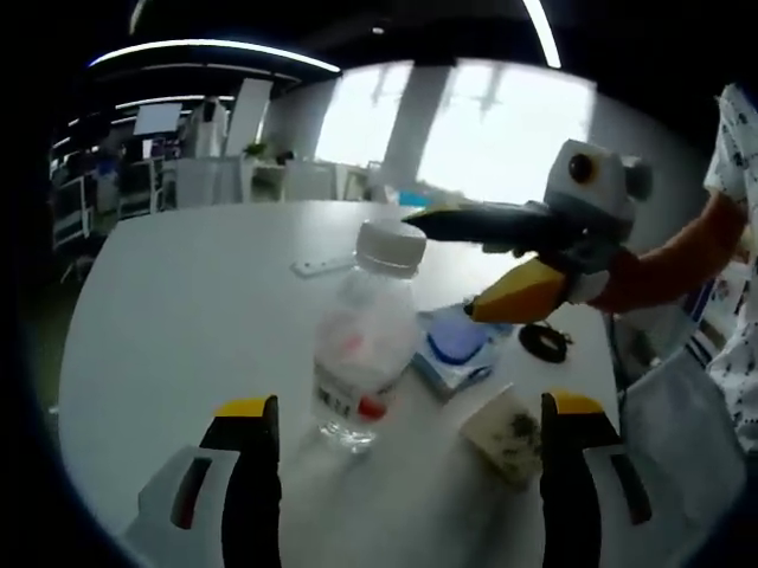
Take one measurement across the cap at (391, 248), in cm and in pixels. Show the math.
Real size: about 3.1 cm
Edges: (356, 239), (423, 256)
Size in the image = sqrt((423 - 356)^2 + (256 - 239)^2) = 69 px
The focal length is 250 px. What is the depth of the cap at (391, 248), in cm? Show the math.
Depth = focal length * real size / size in the image = 250 * 3.1 / 69 = 11.2 cm
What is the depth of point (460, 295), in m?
0.51
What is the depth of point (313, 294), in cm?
37.2
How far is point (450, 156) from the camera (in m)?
2.54
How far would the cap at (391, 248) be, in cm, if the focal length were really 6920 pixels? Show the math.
Depth = focal length * real size / size in the image = 6920 * 3.1 / 69 = 310.9 cm
